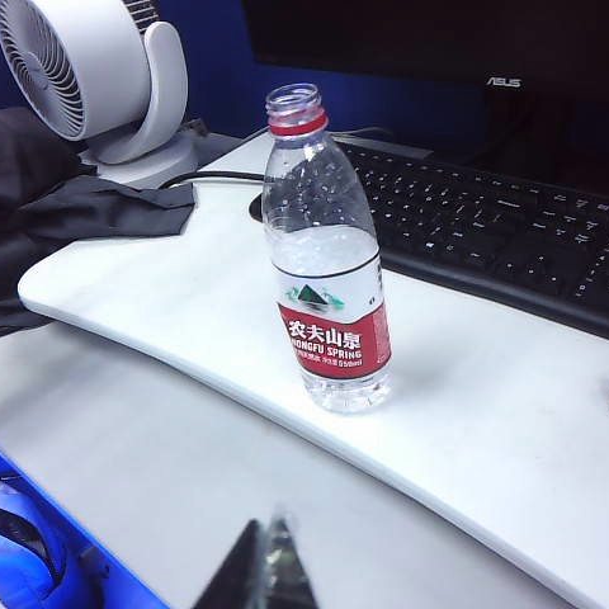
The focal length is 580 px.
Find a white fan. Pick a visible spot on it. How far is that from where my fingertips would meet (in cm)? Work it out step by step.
Where the fingertips would meet: at (265, 527), depth ≈ 9.6 cm
White fan: at (97, 64), depth ≈ 69.9 cm
Ahead = object depth - fingertip depth = 69.9 - 9.6 = 60.3 cm
Right of the fingertips ≈ -25.9 cm
Down from the fingertips ≈ -32.5 cm
Distance = sqrt(ahead^2 + right^2 + down^2) = sqrt(60.3^2 + (-25.9)^2 + (-32.5)^2) = 73.2 cm
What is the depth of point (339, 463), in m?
0.430
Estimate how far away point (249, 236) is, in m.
0.633
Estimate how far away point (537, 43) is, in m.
0.473
